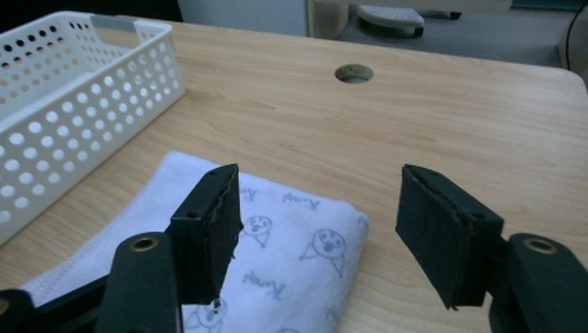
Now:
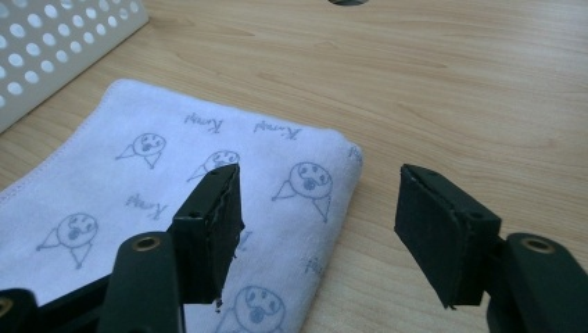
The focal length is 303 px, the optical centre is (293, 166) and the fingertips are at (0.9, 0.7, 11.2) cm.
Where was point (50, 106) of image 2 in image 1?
[106, 168]
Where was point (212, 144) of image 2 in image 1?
[249, 211]
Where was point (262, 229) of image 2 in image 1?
[293, 283]
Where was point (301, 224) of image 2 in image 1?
[322, 279]
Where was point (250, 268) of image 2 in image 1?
[284, 314]
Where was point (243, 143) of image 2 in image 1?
[274, 211]
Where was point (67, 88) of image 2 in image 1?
[120, 152]
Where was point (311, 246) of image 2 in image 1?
[330, 297]
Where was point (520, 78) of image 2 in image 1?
[498, 152]
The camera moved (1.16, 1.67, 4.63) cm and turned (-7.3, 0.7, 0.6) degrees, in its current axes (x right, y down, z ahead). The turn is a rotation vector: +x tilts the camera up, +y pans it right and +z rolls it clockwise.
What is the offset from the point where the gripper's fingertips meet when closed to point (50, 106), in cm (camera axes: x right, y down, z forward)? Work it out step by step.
Same point in image 1: (106, 168)
Lens distortion: small
Corrected for the turn = (106, 168) rotated by (7.3, -0.7, -0.6) degrees = (99, 131)
Disparity in x = 99 − 50 = 49 px
Pixels from centre = 99 − 293 = -194 px
Depth = (focal length × move right − pixels from centre × move ahead) ÷ disparity = (303 × 1.16 − (-194) × 4.63) ÷ 49 = (351.48 − (-898.22)) ÷ 49 = 1249.7 ÷ 49 = 25.5 cm
Right of the camera ≈ -20.7 cm
Down from the camera ≈ -5.1 cm
From the fingertips = (right, down, depth) − fingertips = (-20.7, -5.1, 25.5) − (0.9, 0.7, 11.2) = (-21.6, -5.8, 14.3) cm
Between the fingers? no
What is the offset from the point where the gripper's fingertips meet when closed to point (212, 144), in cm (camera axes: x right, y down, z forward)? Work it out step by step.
Same point in image 1: (249, 211)
Lens distortion: small
Corrected for the turn = (249, 211) rotated by (7.3, -0.7, -0.6) degrees = (246, 173)
Disparity in x = 246 − 212 = 34 px
Pixels from centre = 246 − 293 = -47 px
Depth = (focal length × move right − pixels from centre × move ahead) ÷ disparity = (303 × 1.16 − (-47) × 4.63) ÷ 34 = (351.48 − (-217.61)) ÷ 34 = 569.09 ÷ 34 = 16.7 cm
Right of the camera = (x − centre x) × depth ÷ focal length = (212 − 293) × 16.7 ÷ 303 = -4.5 cm
Down from the camera = (y − centre y) × depth ÷ focal length = (144 − 166) × 16.7 ÷ 303 = -1.2 cm
From the fingertips = (right, down, depth) − fingertips = (-4.5, -1.2, 16.7) − (0.9, 0.7, 11.2) = (-5.4, -1.9, 5.5) cm
Between the fingers? no
